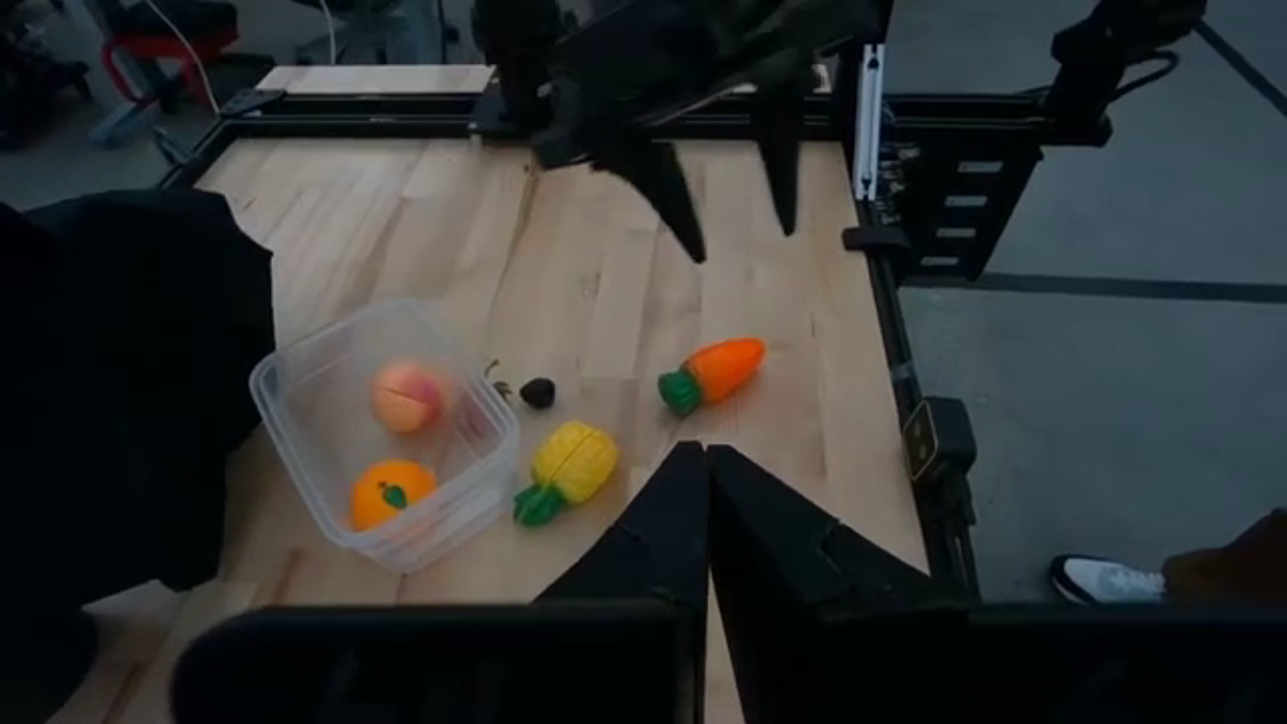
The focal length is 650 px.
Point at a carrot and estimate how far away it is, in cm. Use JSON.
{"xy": [720, 365], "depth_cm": 48.5}
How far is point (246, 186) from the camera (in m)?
0.723
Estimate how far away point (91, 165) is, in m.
2.585
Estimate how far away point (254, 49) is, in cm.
287.9
